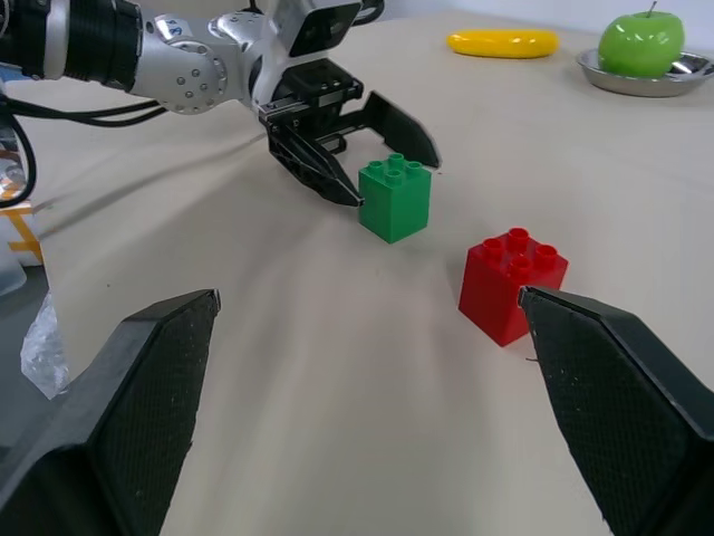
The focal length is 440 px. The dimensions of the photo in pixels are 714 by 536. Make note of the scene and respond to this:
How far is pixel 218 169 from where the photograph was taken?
37.7 centimetres

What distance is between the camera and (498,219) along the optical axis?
0.291 metres

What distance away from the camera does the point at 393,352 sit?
209mm

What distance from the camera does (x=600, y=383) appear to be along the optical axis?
72 mm

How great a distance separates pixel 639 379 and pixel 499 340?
0.147 meters

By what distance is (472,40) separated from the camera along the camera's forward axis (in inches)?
23.06

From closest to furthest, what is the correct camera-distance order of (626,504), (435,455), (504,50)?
(626,504), (435,455), (504,50)

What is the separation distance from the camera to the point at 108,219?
1.055 ft

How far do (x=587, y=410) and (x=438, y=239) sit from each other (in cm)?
20.7

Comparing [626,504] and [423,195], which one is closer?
[626,504]

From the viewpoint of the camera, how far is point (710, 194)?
29.8cm

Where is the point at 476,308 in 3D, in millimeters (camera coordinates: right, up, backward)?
(62, -21, -215)

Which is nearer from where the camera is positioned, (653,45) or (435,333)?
(435,333)

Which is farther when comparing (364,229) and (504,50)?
(504,50)

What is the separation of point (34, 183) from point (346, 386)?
13.04 inches

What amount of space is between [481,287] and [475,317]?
0.063 feet

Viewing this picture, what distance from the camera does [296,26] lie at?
257mm

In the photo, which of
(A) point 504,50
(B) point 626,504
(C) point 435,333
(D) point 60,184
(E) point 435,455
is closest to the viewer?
(B) point 626,504

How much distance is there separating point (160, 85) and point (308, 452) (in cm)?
26.1

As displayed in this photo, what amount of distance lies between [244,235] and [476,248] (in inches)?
6.09

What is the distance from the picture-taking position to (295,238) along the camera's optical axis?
28.7cm

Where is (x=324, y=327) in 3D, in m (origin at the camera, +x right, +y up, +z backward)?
(-0.013, -0.032, -0.225)

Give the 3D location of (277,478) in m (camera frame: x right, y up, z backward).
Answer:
(-0.027, -0.080, -0.164)
